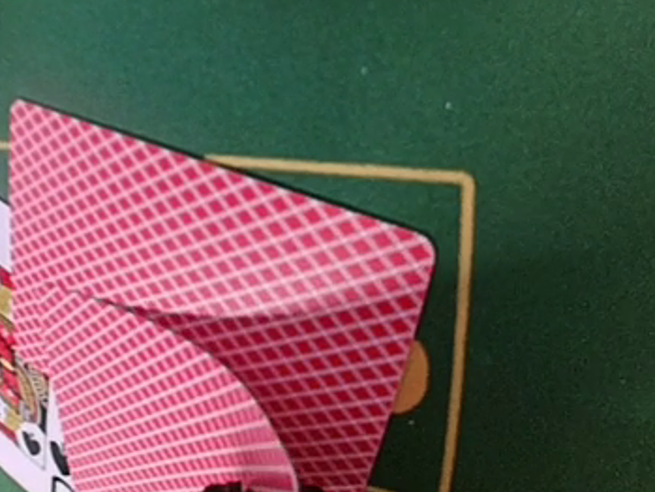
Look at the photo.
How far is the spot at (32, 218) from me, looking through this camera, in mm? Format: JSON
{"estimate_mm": 121}
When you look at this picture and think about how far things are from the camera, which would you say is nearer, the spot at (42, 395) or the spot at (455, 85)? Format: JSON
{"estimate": "spot at (455, 85)"}
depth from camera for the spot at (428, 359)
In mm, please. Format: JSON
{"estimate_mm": 91}
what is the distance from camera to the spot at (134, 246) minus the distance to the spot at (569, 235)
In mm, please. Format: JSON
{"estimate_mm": 33}
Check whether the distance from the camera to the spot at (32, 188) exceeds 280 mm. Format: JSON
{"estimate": false}
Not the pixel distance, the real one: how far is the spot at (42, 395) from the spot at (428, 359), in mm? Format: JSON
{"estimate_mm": 98}
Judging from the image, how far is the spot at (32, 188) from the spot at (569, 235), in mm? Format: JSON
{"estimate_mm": 100}
